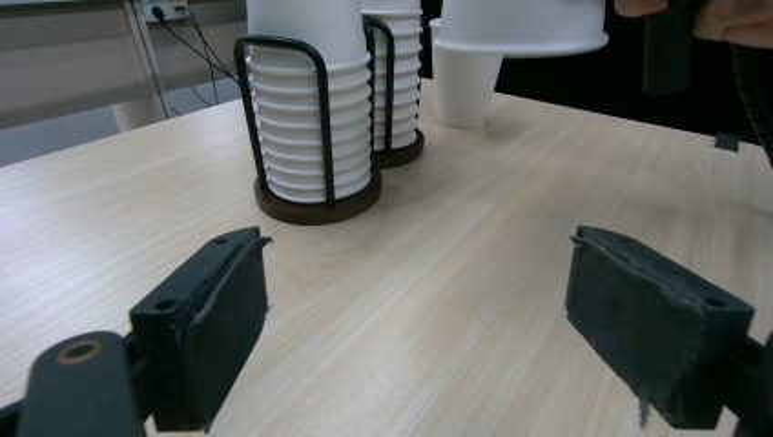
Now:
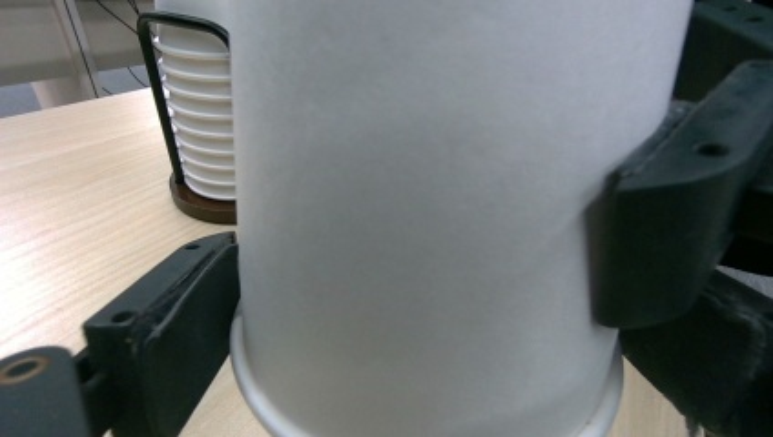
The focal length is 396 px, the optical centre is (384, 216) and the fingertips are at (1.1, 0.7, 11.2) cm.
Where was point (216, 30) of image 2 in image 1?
[305, 47]
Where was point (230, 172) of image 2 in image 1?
[314, 176]
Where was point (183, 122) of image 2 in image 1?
[269, 132]
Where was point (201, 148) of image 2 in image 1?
[285, 155]
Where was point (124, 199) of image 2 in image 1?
[212, 206]
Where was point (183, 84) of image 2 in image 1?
[271, 98]
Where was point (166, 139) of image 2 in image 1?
[253, 148]
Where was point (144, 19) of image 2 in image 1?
[240, 42]
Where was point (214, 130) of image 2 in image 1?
[298, 138]
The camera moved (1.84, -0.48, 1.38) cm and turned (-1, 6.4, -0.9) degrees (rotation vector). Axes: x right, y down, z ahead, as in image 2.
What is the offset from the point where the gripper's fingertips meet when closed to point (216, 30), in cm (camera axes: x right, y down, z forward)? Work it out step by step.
In image 1: (305, 47)
Lens distortion: small
Corrected for the turn = (305, 47) rotated by (1, -6.4, 0.9) degrees = (260, 32)
Disparity in x = 260 - 216 = 44 px
Pixels from centre = 260 - 384 = -124 px
Depth = (focal length * move right - pixels from centre * move ahead) / disparity = (396 * 1.84 - (-124) * 1.38) / 44 = (728.64 - (-171.12)) / 44 = 899.76 / 44 = 20.4 cm
Right of the camera: about -8.8 cm
Down from the camera: about -9.8 cm
Offset = (right, down, depth) - fingertips = (-8.8, -9.8, 20.4) - (1.1, 0.7, 11.2) = (-9.9, -10.5, 9.2) cm
Would closing now pinch that exact spot? no
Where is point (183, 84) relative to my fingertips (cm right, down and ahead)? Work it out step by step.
In image 1: (271, 98)
Lens distortion: small
Corrected for the turn = (271, 98) rotated by (1, -6.4, 0.9) degrees = (223, 83)
Disparity in x = 223 - 183 = 40 px
Pixels from centre = 223 - 384 = -161 px
Depth = (focal length * move right - pixels from centre * move ahead) / disparity = (396 * 1.84 - (-161) * 1.38) / 40 = (728.64 - (-222.18)) / 40 = 950.82 / 40 = 23.8 cm
Right of the camera = (x - centre x) * depth / focal length = (183 - 384) * 23.8 / 396 = -12.1 cm
Down from the camera = (y - centre y) * depth / focal length = (84 - 216) * 23.8 / 396 = -7.9 cm
Offset = (right, down, depth) - fingertips = (-12.1, -7.9, 23.8) - (1.1, 0.7, 11.2) = (-13.2, -8.6, 12.6) cm
Would closing now pinch that exact spot? no
